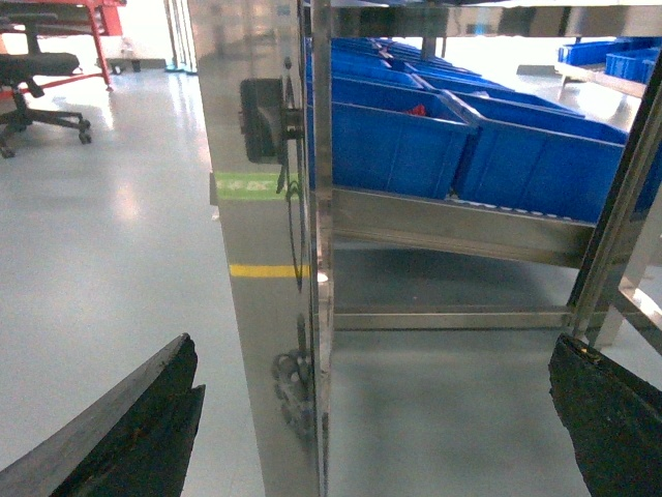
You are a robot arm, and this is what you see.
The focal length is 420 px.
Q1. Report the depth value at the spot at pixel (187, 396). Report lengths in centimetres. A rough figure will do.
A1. 9 cm.

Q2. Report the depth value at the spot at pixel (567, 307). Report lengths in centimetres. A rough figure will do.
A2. 94 cm.

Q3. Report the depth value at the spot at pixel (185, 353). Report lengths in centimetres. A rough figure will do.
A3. 9 cm.

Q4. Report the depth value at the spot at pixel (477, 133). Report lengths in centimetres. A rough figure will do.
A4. 82 cm.

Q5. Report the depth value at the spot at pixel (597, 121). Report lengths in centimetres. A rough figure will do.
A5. 110 cm.

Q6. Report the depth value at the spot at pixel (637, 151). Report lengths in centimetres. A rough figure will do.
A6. 72 cm.

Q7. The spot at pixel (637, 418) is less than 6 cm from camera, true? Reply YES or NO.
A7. NO.

